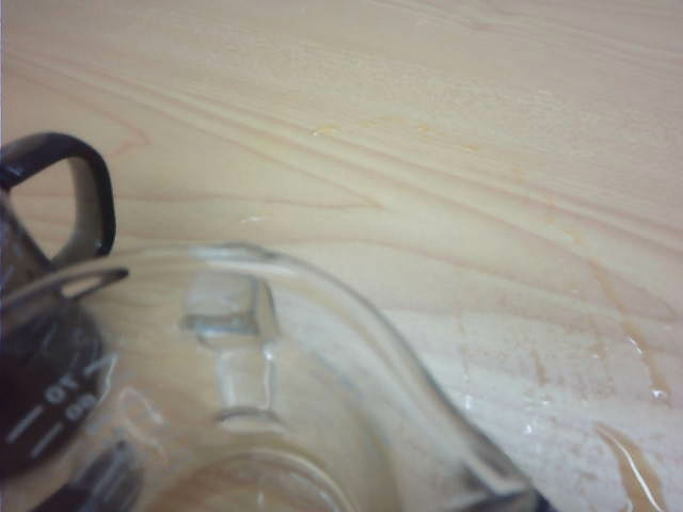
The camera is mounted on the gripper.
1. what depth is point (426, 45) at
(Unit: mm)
222mm
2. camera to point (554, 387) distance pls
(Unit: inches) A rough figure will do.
4in
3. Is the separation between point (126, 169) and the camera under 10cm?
no
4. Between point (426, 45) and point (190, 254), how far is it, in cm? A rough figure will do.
15cm
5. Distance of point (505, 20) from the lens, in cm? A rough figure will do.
24cm
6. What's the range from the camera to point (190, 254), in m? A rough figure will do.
0.14m
